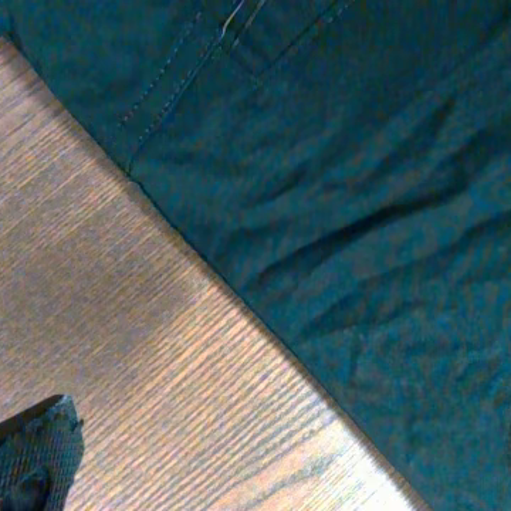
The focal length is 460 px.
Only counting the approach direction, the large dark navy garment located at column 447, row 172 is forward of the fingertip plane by 0.131 metres.
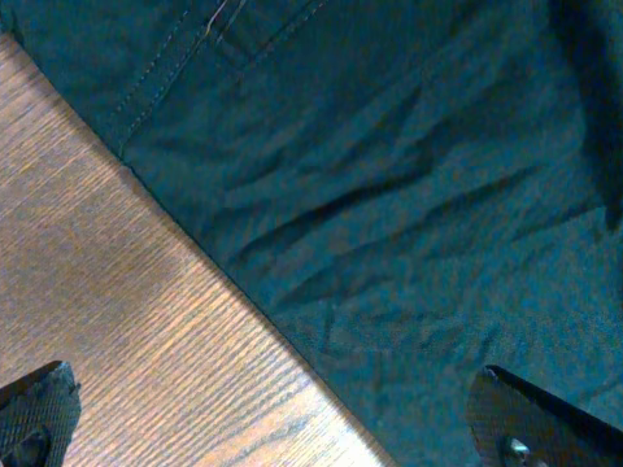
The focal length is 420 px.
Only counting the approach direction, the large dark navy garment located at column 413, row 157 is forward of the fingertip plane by 0.131 metres.
